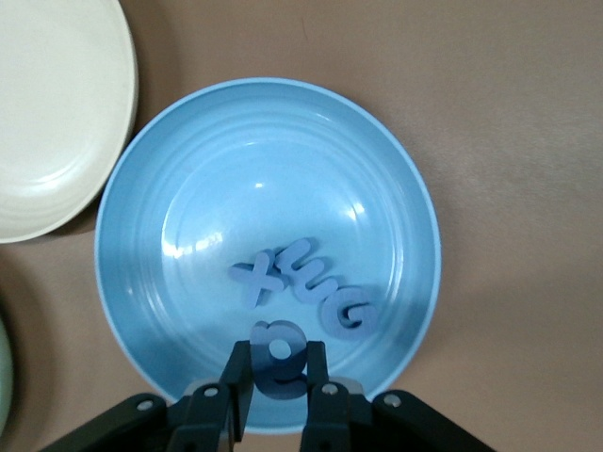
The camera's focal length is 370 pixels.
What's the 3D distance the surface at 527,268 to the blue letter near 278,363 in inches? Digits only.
6.1
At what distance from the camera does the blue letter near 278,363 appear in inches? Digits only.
5.4
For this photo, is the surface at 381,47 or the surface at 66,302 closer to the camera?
surface at 381,47
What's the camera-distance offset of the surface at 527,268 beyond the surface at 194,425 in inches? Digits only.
4.4
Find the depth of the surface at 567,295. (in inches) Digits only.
8.0
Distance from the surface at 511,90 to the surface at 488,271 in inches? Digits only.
4.1
